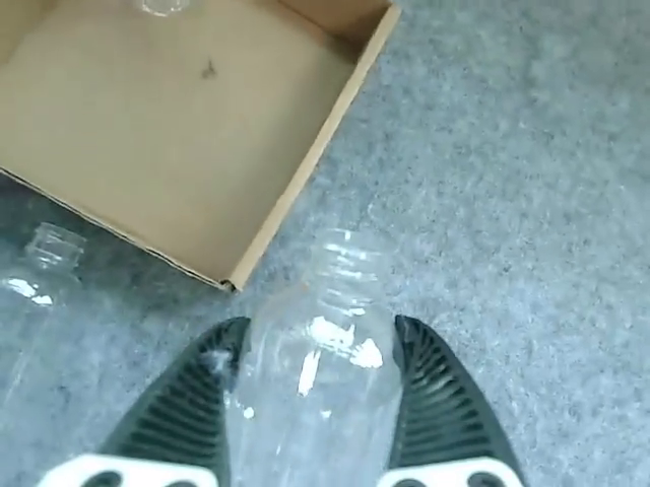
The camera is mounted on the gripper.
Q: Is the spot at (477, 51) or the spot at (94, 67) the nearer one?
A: spot at (94, 67)
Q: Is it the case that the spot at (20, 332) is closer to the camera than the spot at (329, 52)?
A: Yep.
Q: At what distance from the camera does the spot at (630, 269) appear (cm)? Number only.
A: 26.2
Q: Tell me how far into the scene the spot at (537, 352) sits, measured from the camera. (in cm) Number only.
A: 24.1
